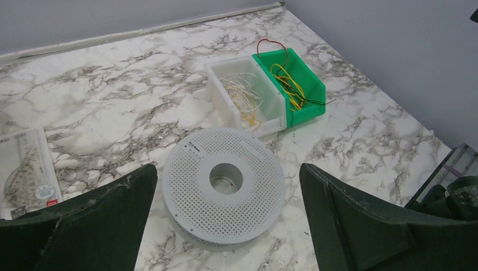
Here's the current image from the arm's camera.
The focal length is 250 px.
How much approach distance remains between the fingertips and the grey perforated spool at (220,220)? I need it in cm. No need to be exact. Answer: Around 5 cm
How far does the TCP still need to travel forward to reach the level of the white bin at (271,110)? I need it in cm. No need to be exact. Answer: Around 30 cm
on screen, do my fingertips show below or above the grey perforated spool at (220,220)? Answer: Above
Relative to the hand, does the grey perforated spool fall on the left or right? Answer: Left
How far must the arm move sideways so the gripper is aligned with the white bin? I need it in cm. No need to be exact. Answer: 7 cm to the right
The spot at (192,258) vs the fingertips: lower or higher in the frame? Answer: Lower
